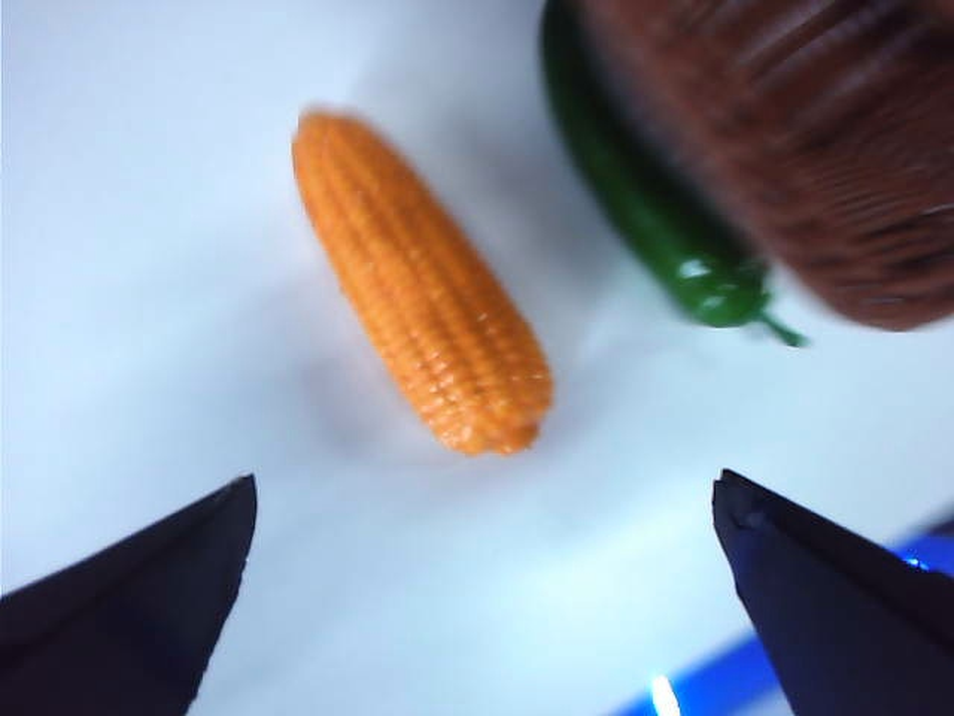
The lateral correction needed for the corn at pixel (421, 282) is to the left.
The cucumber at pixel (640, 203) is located 142 millimeters from the end effector's fingertips.
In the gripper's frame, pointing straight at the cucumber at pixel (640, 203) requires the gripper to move up.
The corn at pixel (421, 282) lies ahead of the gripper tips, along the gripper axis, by 87 millimeters.
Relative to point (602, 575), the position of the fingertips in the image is higher.
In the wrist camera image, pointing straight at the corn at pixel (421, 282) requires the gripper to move up.
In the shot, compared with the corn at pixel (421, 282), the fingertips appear lower.
